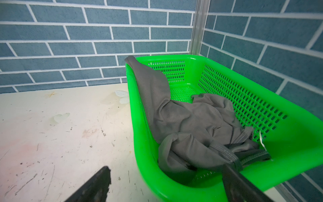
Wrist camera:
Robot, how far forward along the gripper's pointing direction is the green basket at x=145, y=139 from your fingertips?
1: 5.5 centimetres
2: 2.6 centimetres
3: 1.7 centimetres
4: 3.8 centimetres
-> 4
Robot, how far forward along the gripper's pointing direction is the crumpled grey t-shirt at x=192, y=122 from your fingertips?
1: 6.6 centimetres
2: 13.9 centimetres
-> 2
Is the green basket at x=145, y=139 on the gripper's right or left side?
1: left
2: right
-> 1
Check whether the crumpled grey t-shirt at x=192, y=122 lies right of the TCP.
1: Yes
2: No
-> 1
